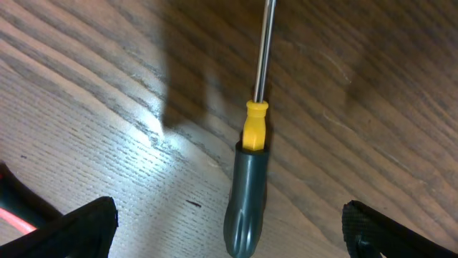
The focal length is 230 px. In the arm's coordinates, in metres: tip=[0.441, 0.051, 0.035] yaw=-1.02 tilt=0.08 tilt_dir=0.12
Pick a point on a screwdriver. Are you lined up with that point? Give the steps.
Screwdriver: pixel (248, 190)
Going straight down, the gripper lands at: (226, 159)
Gap right in the picture ≈ 0.012 m
Gap up in the picture ≈ -0.012 m
Picture right, in the arm's axes = (cos(yaw), sin(yaw)) = (cos(-1.02), sin(-1.02)) = (0.523, -0.852)
Picture up, in the arm's axes = (-sin(yaw), cos(yaw)) = (0.852, 0.523)
Move = gap right * picture right + gap up * picture up = 0.012 * (0.523, -0.852) + (-0.012) * (0.852, 0.523) = (-0.004, -0.017) m
Goal = tip + move = (0.441, 0.051) + (-0.004, -0.017) = (0.437, 0.034) m
Length of the move = sqrt((-0.004)^2 + (-0.017)^2) = 0.017 m
Lined up (within 0.02 m)? 0.017 < 0.02, so yes
